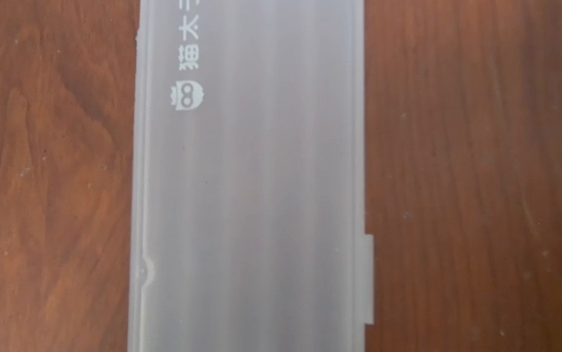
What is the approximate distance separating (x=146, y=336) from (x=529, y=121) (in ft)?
0.484

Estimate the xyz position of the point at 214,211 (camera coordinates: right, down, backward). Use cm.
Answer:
(-2.3, 1.2, -11.3)

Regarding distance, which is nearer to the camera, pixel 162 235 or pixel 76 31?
pixel 162 235

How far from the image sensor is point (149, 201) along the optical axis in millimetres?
114

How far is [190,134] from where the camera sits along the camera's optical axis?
0.117m

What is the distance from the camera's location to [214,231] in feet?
0.367

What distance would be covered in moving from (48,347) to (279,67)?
12.8cm

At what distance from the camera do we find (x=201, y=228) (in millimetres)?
112

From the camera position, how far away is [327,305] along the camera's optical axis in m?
0.110

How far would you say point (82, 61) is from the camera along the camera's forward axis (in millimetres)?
130

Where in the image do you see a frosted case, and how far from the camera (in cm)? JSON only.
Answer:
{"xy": [250, 208], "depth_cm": 11.3}

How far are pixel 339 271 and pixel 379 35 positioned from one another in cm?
8.0

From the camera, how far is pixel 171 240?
0.111 m

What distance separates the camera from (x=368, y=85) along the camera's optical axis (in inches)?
5.03

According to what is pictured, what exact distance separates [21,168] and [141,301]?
7.1 cm

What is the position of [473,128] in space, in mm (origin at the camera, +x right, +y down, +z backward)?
(65, -14, -126)
